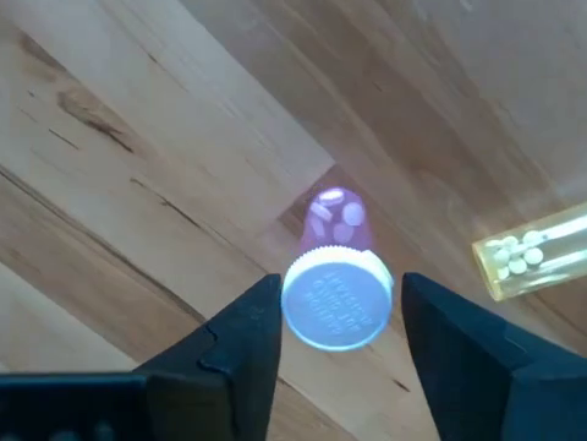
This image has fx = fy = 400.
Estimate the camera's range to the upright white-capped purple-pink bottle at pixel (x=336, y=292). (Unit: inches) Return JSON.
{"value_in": 3.4}

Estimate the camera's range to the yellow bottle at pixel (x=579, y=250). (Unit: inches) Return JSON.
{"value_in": 5.2}

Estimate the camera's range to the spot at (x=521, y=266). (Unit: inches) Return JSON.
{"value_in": 5.4}

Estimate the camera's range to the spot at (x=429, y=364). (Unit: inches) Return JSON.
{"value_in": 3.4}

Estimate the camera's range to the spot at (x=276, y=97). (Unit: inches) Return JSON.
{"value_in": 5.4}

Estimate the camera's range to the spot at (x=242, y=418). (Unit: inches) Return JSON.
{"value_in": 2.5}

